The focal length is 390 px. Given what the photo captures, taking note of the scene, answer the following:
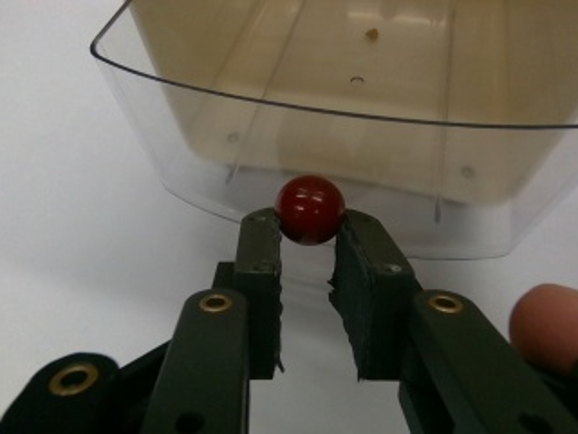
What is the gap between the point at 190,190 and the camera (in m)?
0.17

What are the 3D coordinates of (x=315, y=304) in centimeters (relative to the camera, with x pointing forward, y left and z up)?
(14.8, -1.0, -3.3)

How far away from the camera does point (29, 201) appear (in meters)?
0.18

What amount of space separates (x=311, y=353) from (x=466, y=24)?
0.631 ft

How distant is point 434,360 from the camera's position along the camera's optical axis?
0.202 feet

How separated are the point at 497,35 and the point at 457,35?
19 millimetres

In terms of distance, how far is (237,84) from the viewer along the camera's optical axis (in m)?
0.21

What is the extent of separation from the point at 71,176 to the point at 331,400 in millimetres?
156

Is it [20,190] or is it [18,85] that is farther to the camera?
[18,85]

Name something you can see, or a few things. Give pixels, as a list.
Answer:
- clear plastic drawer [192,136]

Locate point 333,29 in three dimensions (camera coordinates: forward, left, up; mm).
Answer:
(221, -25, 105)

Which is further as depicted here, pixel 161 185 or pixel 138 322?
pixel 161 185

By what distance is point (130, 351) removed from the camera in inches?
5.67

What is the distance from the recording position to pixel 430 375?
62 millimetres

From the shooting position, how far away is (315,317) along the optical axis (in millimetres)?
145

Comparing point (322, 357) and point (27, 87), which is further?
point (27, 87)

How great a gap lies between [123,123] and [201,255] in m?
0.09

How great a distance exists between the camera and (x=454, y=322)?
0.215 ft
